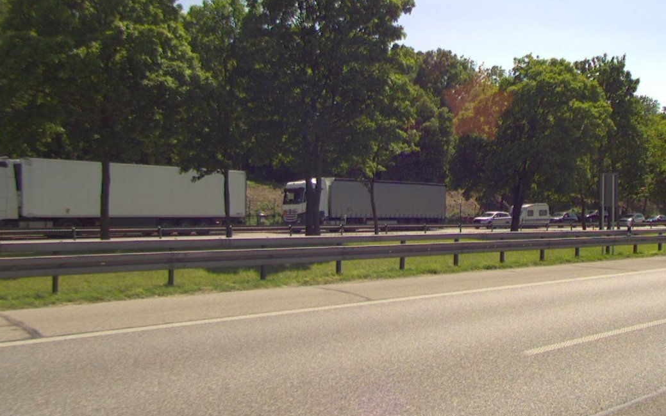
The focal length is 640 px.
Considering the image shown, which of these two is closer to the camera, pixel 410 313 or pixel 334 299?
pixel 410 313

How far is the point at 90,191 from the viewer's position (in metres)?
35.3

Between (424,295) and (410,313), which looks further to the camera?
(424,295)

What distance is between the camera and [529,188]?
112 feet

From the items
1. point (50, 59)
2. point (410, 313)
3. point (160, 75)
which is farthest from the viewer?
point (160, 75)

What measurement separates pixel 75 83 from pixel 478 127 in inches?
1035

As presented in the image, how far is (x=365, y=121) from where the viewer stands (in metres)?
26.5

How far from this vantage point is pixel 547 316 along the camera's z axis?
886cm

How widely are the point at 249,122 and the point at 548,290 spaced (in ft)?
61.7

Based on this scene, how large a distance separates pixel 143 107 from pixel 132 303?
10.8 meters

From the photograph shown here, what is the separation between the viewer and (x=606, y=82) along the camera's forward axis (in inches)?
1671

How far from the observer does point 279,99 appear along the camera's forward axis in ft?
83.9

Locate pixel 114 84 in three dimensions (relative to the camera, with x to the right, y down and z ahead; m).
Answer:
(-5.86, -3.21, 17.75)

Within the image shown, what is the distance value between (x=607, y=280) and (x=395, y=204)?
38.5 meters

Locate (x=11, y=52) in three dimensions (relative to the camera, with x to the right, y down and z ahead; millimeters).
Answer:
(-7897, -3701, 16445)

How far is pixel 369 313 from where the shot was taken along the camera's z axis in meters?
9.19

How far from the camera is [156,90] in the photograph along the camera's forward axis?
21875 mm

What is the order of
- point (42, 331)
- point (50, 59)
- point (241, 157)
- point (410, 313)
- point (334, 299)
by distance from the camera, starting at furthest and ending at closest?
point (241, 157)
point (50, 59)
point (334, 299)
point (410, 313)
point (42, 331)

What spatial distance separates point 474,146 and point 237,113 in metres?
16.5

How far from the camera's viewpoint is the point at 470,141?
3821cm

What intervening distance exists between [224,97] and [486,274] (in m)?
12.8

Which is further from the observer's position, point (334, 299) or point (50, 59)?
point (50, 59)

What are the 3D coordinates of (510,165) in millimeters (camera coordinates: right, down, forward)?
(9743, -2221, 34144)
